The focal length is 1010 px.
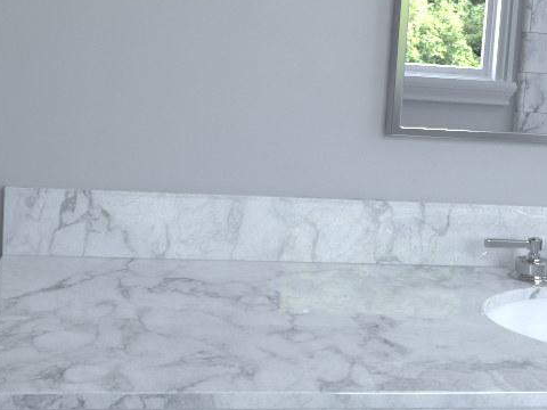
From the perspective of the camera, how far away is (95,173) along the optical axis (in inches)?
65.2

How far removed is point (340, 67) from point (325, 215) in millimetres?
249

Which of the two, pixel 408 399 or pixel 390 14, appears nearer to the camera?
pixel 408 399

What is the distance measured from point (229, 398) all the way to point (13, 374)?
0.23m

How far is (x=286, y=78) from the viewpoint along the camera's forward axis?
5.47 ft

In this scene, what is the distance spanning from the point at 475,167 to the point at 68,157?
0.68 meters

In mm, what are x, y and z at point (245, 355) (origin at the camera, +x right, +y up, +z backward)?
(-32, -176, -1201)

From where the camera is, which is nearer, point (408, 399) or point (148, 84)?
point (408, 399)

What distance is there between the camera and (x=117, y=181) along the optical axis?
166cm

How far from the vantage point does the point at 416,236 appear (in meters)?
1.72

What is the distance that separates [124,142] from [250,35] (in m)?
0.27

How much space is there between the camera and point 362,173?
67.5 inches

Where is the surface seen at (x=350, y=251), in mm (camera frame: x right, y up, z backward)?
(131, -78, -1713)

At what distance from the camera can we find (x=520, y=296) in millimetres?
1602

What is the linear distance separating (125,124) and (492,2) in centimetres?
64

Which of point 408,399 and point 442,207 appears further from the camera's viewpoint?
point 442,207

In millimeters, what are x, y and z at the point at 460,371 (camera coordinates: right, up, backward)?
(219, -195, -1180)

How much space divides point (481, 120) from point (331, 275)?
1.22 feet

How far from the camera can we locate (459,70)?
5.50ft

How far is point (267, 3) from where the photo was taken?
1.64 meters

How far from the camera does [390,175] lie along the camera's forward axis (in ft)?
5.64
